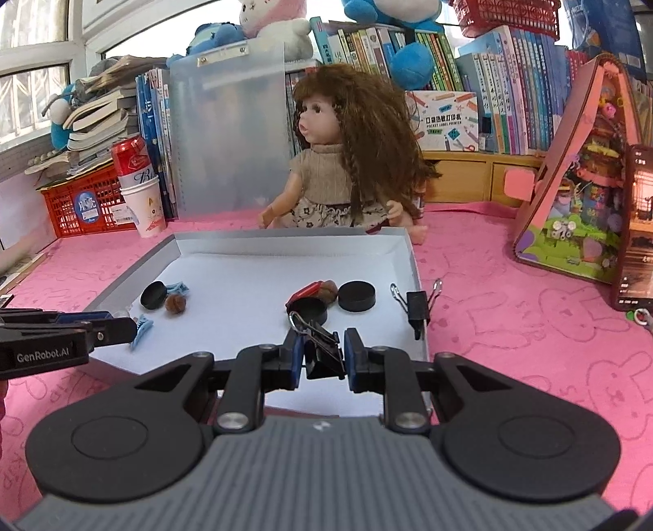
Input: Width across the black cap at (x=357, y=295), please.
Output: 3.2 centimeters
Input: Which is further into the scene, the black cap at (x=357, y=295) or the black binder clip at (x=416, y=305)?
Output: the black cap
Input: Not the pixel distance, the real one: how far is the black cap at (x=357, y=295) from the black binder clip at (x=416, y=305)?
Output: 6.5 centimeters
Input: the depth at the shallow white tray?
Output: 32.5 centimeters
